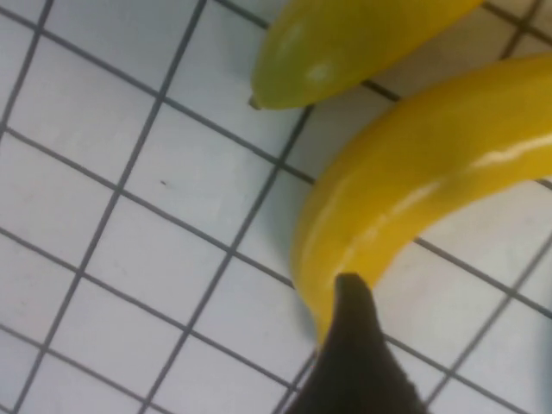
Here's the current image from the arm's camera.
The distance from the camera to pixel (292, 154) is 19.6 cm.
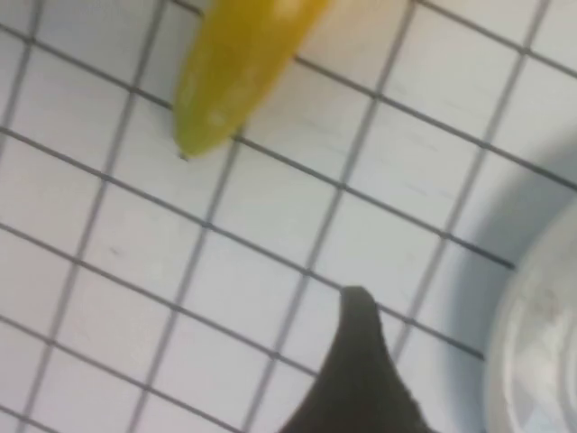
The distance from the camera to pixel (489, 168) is 23.7 cm.
